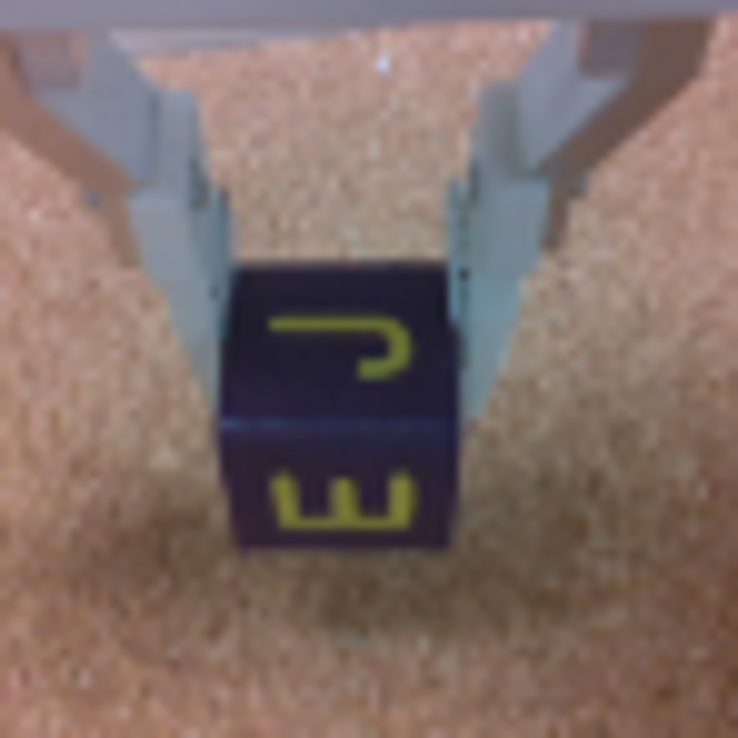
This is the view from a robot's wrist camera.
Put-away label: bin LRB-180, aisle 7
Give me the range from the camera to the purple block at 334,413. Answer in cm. about 15.6 centimeters
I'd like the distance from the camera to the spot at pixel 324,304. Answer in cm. about 16.8 centimeters
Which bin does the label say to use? Bin LRB-180
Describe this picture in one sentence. A dark purple block with yellow letters on it sits between two grey gripper fingers above a speckled tan surface.
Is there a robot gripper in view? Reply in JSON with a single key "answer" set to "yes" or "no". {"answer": "yes"}
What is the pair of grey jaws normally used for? Gripping and holding objects
